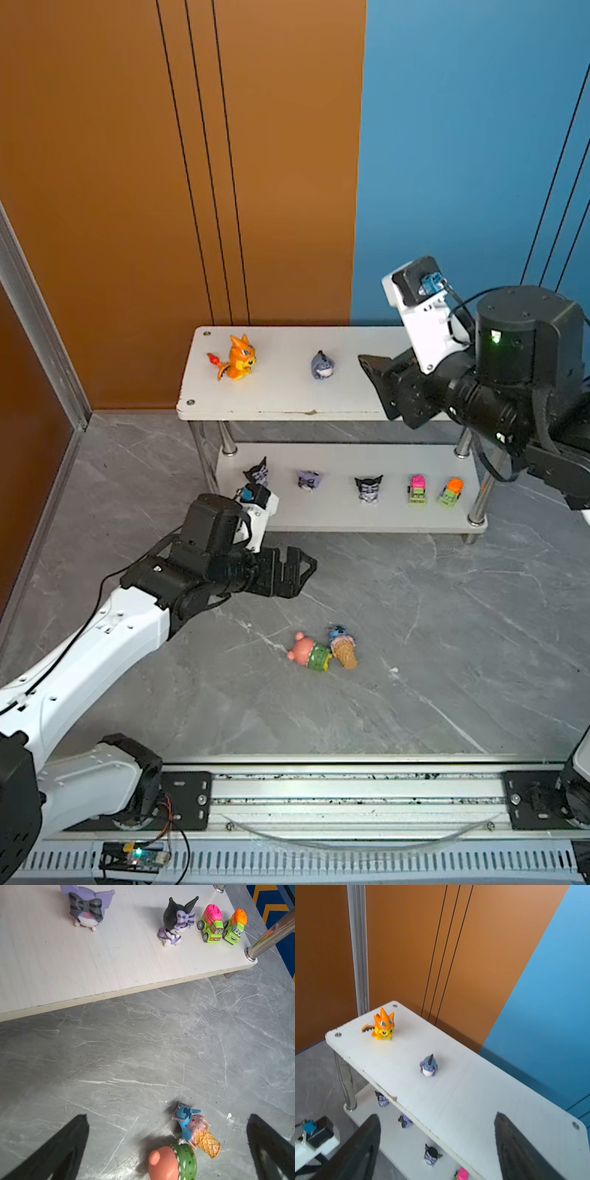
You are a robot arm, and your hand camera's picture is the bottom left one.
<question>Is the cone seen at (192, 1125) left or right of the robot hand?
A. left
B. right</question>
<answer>B</answer>
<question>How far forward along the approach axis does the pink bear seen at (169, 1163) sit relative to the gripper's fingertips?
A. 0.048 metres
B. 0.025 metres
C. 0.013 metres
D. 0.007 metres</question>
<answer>A</answer>
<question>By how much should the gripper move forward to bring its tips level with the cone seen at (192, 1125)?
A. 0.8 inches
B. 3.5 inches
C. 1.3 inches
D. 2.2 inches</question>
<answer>B</answer>
